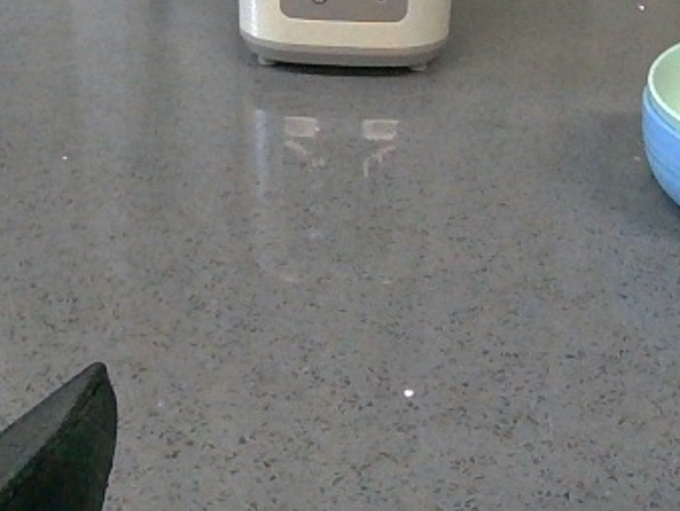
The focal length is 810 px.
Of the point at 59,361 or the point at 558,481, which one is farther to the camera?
the point at 59,361

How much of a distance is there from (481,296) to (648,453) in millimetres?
103

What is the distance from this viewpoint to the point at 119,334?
0.334 m

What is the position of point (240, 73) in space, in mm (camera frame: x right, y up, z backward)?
(-71, 130, -569)

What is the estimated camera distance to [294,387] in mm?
311

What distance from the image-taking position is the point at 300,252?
1.270 ft

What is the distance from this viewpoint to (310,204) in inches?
16.73

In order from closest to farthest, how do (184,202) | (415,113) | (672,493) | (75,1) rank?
(672,493), (184,202), (415,113), (75,1)

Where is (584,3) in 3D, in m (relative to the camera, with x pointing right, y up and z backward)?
(0.229, 0.236, -0.734)

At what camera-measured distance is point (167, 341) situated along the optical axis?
0.332 meters

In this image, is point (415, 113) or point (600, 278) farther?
point (415, 113)

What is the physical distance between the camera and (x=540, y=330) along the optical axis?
1.119 feet

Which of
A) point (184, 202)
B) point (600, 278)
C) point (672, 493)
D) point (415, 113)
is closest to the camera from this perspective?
point (672, 493)

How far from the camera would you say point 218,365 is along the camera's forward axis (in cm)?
32.0

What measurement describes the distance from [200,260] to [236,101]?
0.184 m

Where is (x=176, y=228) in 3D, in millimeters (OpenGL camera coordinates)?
(-81, 14, -402)

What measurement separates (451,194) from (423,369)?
0.464 ft

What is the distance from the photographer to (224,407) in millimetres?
301

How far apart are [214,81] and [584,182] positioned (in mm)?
261

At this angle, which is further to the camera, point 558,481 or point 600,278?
point 600,278

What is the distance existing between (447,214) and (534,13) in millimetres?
370

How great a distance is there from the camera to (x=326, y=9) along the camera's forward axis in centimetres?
53.5
